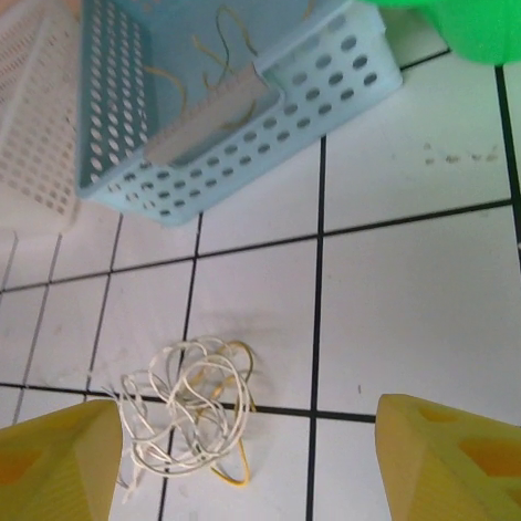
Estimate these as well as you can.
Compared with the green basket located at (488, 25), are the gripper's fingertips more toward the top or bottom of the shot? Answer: bottom
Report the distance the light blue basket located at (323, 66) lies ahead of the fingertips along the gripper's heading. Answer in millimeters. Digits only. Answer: 180
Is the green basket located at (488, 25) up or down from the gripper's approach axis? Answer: up
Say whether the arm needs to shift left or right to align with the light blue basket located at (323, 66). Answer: right
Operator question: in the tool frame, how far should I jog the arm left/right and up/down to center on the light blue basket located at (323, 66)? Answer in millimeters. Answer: 43 to the right, then 61 up
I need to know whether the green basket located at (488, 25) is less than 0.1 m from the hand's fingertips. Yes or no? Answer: no
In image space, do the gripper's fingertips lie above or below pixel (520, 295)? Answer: below
